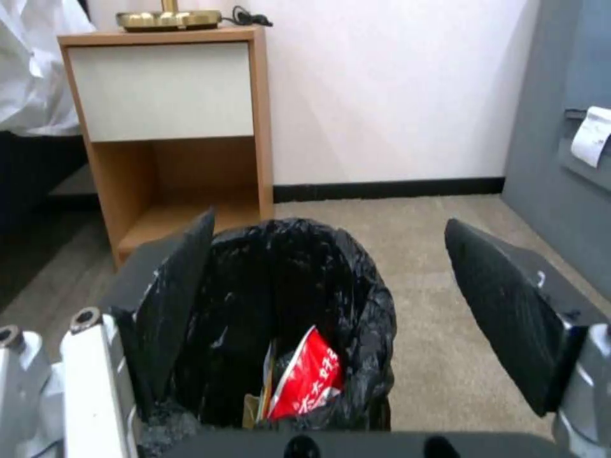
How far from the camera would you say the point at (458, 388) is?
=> 57.6 cm
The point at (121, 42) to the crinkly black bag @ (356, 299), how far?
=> 61.3 cm
